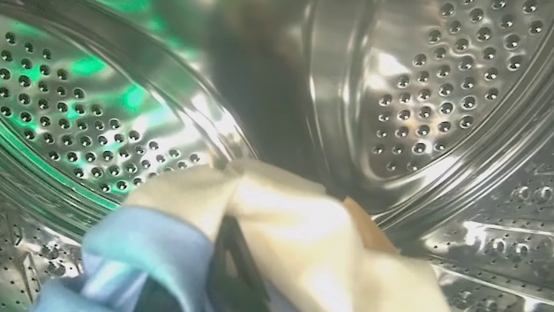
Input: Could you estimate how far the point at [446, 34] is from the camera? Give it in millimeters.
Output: 303 mm
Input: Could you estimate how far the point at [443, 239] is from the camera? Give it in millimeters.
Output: 360 mm
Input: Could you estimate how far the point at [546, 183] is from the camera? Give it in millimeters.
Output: 311 mm
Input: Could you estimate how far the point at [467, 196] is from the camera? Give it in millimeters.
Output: 354 mm
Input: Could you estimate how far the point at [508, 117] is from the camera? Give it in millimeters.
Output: 328 mm
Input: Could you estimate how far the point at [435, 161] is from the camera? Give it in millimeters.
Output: 350 mm
